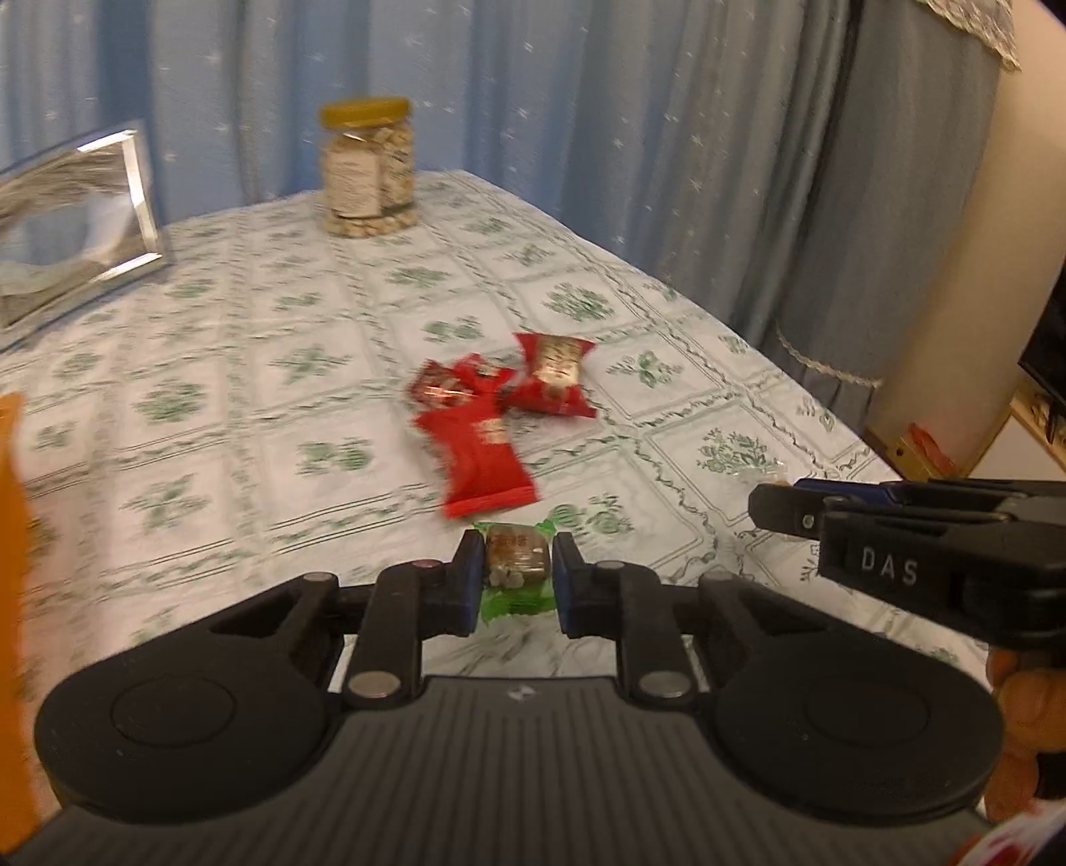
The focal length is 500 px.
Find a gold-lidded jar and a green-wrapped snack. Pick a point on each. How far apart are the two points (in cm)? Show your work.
Gold-lidded jar: pixel (368, 154), depth ≈ 41.3 cm
Green-wrapped snack: pixel (516, 551), depth ≈ 13.8 cm
Gap across the image ≈ 32.7 cm
Depth gap = 41.3 - 13.8 = 27.5 cm
Straight-line distance = sqrt(gap across the image^2 + depth gap^2) = sqrt(32.7^2 + 27.5^2) = 42.7 cm
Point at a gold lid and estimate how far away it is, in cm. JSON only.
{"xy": [379, 109], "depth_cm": 39.4}
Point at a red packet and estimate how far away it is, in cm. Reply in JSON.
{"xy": [549, 389], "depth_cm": 26.9}
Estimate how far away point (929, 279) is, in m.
0.878
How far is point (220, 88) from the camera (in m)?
0.457
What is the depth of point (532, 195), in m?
0.882
